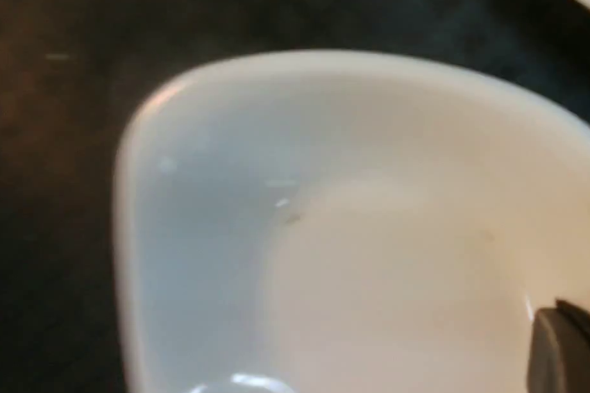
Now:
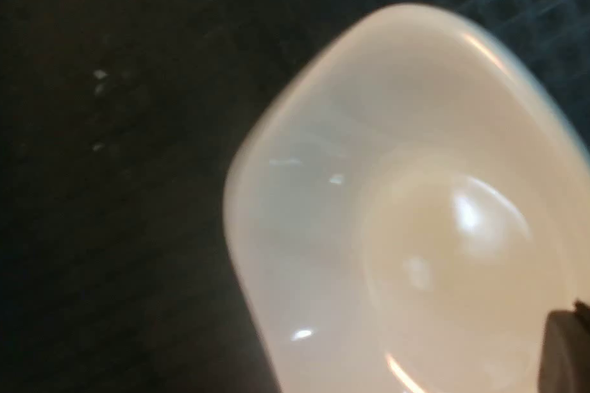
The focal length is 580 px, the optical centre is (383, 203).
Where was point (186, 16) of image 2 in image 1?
out of view
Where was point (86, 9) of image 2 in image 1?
out of view
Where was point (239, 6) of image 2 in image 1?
out of view
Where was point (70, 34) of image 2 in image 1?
out of view
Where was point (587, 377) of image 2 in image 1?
on the gripper
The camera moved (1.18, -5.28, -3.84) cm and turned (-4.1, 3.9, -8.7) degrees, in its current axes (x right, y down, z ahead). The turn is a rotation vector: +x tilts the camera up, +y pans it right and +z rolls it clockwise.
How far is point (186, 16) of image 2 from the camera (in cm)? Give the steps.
Match in image 1: out of view, so can't triangulate
Depth ≈ 18.3 cm
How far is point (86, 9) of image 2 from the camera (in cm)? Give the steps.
Match in image 1: out of view, so can't triangulate
Depth ≈ 18.7 cm
